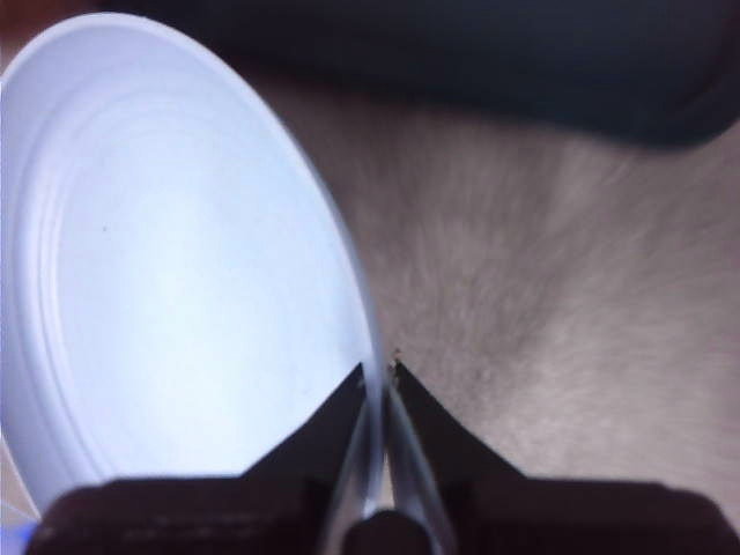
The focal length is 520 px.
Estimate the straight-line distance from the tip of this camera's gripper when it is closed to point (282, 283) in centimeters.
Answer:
5.2

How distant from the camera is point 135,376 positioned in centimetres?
19.6

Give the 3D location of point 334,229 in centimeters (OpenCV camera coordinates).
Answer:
(-1.1, -1.1, 12.7)

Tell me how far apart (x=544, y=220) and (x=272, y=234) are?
96 mm

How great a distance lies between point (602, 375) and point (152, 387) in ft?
0.535

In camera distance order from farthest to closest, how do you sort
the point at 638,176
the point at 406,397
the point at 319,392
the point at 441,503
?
the point at 638,176, the point at 319,392, the point at 406,397, the point at 441,503

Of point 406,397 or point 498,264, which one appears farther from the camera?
point 498,264

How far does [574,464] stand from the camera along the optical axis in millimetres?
192

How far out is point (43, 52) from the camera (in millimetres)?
157

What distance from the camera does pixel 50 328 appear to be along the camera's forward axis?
20.9 cm

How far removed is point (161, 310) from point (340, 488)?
12.7 cm

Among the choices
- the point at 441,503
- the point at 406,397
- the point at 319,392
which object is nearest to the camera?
the point at 441,503

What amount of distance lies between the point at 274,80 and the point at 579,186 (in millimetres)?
126

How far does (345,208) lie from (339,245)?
86mm

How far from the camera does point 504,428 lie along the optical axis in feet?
0.650

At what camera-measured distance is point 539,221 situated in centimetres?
18.7

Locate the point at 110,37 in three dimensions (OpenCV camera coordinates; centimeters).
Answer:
(-7.7, -6.8, 14.9)

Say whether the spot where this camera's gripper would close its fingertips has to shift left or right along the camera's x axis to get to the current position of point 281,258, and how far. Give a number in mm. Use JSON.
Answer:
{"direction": "left", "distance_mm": 30}

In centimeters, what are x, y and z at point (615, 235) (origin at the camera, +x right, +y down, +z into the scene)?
(8.1, -1.4, 18.0)

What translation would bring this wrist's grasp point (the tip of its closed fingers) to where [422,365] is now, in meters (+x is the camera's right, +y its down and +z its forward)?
(0.016, 0.006, 0.083)

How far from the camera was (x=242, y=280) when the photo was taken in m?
0.164

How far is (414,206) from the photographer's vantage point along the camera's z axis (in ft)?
0.657

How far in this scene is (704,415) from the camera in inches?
6.98

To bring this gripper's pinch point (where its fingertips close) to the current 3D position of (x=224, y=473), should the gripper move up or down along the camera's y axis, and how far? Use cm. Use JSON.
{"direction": "down", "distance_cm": 3.8}

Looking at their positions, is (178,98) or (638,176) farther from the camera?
(638,176)

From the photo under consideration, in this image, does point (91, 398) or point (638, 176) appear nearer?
point (638, 176)

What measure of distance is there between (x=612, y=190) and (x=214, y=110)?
0.430ft
